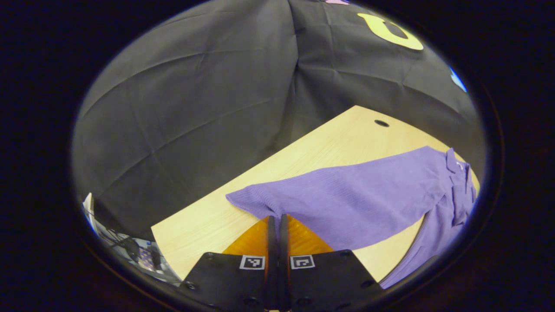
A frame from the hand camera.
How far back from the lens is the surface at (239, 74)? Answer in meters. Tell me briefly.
That's 0.591 metres.

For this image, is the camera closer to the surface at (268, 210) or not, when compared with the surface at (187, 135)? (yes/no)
Yes

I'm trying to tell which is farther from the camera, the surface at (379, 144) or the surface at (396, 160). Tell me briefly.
The surface at (379, 144) is further away.

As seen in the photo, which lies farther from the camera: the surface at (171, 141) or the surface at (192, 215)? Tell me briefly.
The surface at (171, 141), it's more distant.

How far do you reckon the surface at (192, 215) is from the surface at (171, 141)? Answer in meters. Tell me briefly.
Around 0.551 metres, point to point.

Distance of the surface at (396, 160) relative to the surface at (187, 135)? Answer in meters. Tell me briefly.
Close to 0.796 metres.

